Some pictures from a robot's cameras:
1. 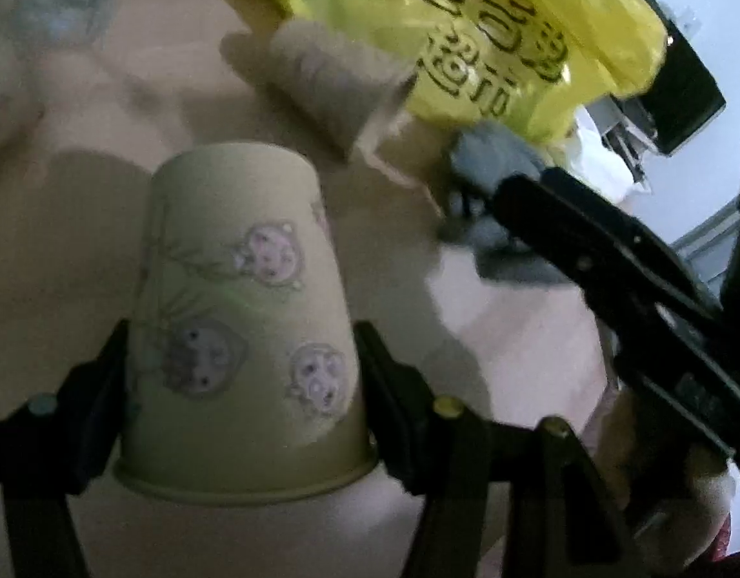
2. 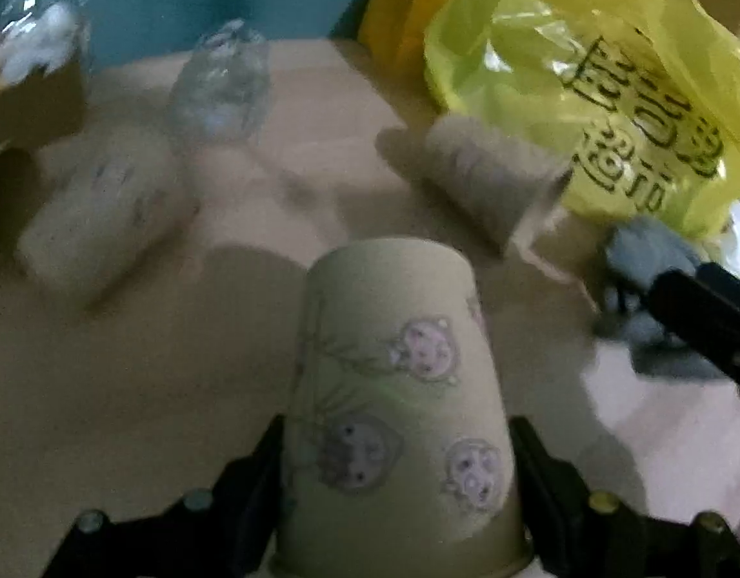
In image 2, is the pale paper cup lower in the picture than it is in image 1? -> Yes.
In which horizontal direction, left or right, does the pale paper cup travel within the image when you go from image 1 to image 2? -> Right.
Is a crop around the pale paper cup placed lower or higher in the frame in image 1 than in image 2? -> Higher.
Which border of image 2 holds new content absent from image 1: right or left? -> Left.
